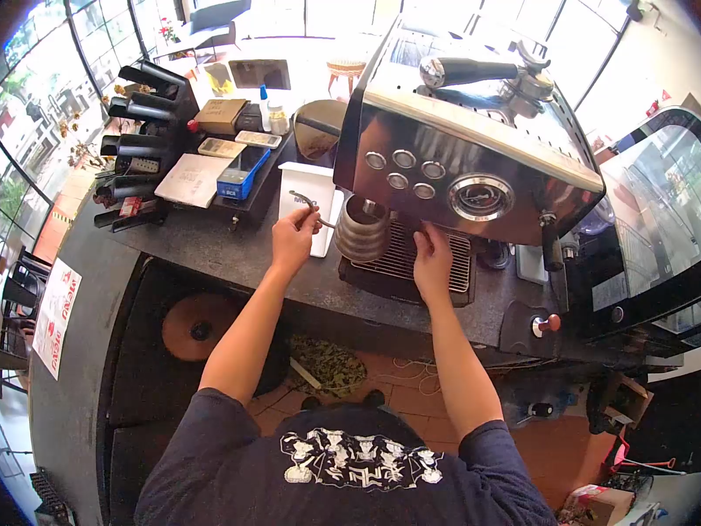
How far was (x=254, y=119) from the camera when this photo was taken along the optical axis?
67.9 cm

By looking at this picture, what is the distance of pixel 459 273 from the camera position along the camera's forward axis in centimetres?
54.2

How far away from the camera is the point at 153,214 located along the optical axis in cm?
64.8

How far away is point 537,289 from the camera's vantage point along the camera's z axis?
67.4cm

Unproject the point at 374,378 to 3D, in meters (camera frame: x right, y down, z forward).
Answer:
(0.127, 0.633, 1.385)

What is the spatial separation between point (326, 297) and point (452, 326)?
321mm

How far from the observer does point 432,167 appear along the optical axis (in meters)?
0.23

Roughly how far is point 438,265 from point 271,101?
0.60m

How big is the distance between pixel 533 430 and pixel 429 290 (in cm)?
135.6

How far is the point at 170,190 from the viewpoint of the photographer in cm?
60.3

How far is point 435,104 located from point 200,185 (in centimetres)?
63.0

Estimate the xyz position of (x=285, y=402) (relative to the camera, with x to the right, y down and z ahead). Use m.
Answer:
(-0.348, 0.733, 1.256)

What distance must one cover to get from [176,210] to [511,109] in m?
0.83

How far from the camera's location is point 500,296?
0.66 metres

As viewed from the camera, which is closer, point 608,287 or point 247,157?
point 608,287

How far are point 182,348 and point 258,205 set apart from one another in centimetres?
56.1

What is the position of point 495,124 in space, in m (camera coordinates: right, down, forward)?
(0.127, -0.123, 0.189)

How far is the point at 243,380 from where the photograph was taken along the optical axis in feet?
1.15

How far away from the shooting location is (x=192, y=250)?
652 mm
